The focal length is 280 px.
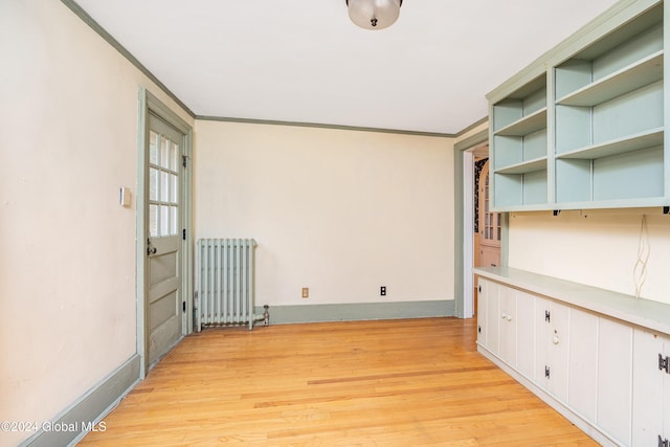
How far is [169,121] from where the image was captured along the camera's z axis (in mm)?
2535

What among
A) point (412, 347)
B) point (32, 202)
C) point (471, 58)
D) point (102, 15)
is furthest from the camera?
point (412, 347)

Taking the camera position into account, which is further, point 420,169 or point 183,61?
point 420,169

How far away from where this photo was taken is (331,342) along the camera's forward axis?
274 cm

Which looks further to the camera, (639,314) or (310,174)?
(310,174)

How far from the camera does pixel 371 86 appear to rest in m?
2.30

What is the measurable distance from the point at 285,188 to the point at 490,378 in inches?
102

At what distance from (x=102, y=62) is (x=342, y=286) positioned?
9.22ft

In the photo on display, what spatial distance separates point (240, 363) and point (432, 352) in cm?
169

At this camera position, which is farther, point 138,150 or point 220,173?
point 220,173

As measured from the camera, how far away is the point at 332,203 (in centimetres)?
332

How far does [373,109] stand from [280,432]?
2694 millimetres

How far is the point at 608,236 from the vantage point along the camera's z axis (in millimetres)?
1788

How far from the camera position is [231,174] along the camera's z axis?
314 centimetres

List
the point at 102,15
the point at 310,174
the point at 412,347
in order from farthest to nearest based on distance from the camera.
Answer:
the point at 310,174, the point at 412,347, the point at 102,15

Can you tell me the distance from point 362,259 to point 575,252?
1.96 metres

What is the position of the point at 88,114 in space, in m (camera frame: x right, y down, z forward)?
(-1.40, -0.62, 1.59)

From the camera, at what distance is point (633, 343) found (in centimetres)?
134

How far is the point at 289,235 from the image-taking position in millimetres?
3246

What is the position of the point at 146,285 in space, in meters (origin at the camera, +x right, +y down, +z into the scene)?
(-1.41, 0.46, 2.10)

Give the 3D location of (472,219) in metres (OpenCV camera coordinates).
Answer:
(1.72, -0.05, 3.51)

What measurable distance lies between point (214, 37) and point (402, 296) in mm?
3104

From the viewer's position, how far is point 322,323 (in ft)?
10.6
